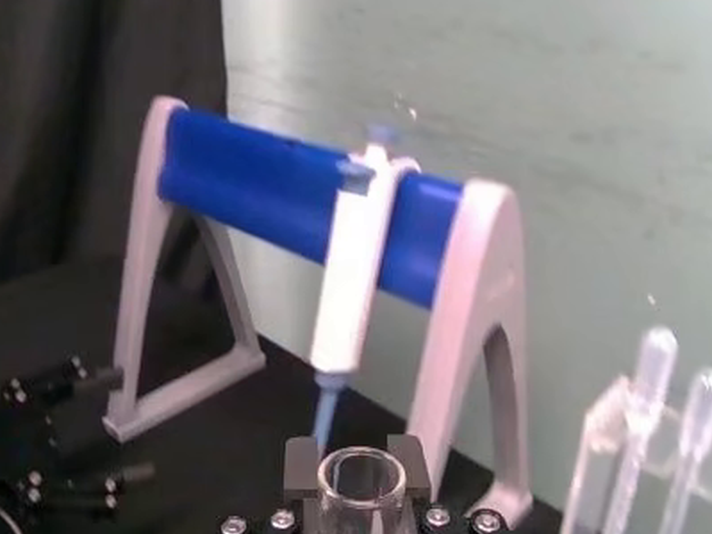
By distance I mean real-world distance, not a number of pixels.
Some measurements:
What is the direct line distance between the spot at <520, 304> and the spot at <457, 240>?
7.6 centimeters

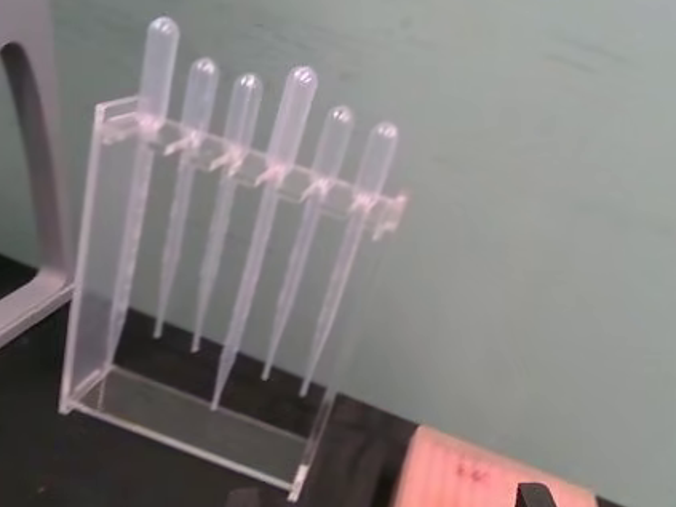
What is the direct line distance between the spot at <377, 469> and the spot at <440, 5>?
46.4 centimeters

